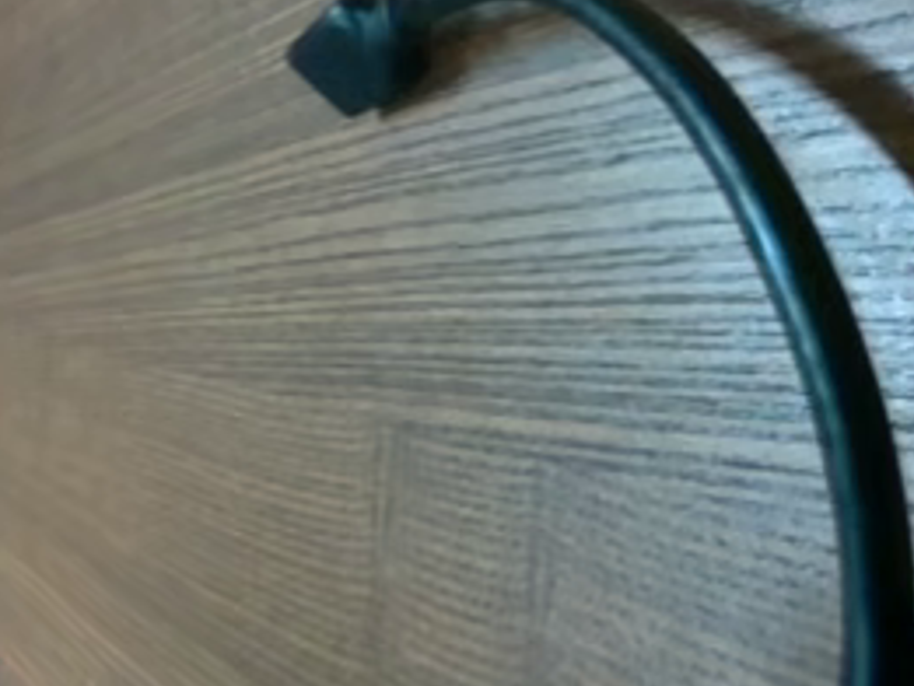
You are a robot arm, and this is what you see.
the small plug real width (mm):
17
distance from camera to the small plug (mm):
168
